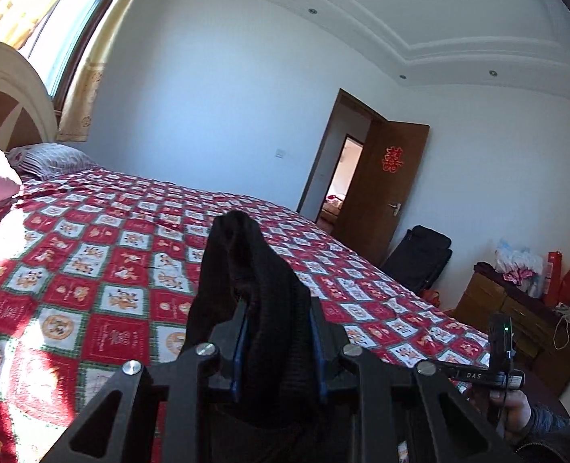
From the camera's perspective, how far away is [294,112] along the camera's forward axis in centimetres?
244.2

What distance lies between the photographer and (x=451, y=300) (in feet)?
6.226

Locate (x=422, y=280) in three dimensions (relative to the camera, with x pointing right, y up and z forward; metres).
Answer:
(1.298, -0.446, 2.032)

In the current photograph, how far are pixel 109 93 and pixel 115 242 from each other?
204.7cm

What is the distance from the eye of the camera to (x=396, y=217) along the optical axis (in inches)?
101.08

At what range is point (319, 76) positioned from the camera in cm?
238.4

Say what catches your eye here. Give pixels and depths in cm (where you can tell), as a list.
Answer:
- black chair (424, 255): 216.5 cm
- brown door (383, 191): 278.1 cm
- black pants (247, 271)
- bed (85, 288): 30.7 cm

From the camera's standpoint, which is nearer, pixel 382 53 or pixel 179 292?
pixel 179 292

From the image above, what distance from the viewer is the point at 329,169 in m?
4.683

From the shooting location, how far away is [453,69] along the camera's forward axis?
1.868 m

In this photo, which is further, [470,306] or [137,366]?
[470,306]

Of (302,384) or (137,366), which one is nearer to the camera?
(137,366)

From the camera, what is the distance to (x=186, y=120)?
2014mm

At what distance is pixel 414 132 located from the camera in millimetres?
2473

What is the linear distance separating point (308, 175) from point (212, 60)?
1.664 meters

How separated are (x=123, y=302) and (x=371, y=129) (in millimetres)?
3502

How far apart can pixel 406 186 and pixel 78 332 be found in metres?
2.885

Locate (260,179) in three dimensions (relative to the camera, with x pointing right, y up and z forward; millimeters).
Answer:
(-255, 547, 2575)
